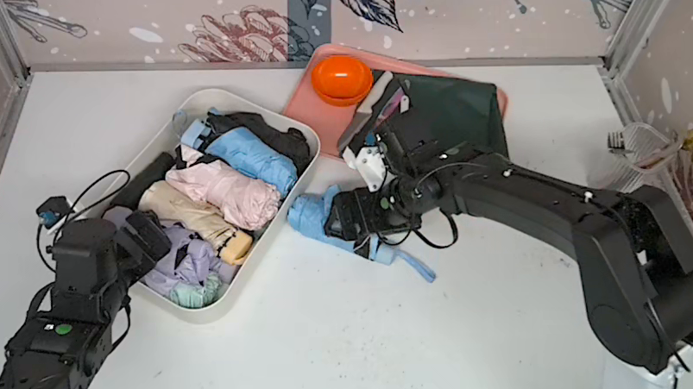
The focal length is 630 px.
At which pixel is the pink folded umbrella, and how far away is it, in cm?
(248, 203), 90.2 cm
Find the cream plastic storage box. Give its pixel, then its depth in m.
(206, 98), 1.083 m
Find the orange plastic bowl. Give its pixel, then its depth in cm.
(337, 80), 115.1 cm
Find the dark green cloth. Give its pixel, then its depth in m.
(464, 118), 1.133 m
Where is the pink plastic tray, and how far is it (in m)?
(320, 118), 1.152 m
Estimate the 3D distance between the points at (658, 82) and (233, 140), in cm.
79.4
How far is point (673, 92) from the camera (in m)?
1.104
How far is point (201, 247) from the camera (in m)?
0.854
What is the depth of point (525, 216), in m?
0.610
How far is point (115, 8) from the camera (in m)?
1.179
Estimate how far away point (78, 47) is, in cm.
124.7
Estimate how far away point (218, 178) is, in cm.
93.3
